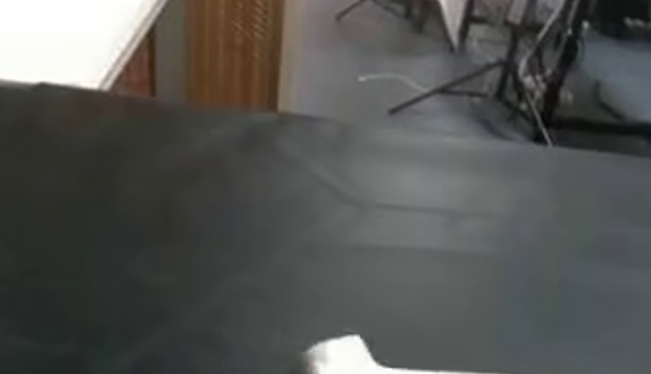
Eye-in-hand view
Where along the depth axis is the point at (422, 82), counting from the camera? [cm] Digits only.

265.6

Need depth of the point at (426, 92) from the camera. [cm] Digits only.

255.8

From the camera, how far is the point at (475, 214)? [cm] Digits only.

33.5

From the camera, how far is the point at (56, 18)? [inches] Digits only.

20.5

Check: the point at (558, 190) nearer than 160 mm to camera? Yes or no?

No.

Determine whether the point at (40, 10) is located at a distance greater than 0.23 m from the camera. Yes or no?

Yes.

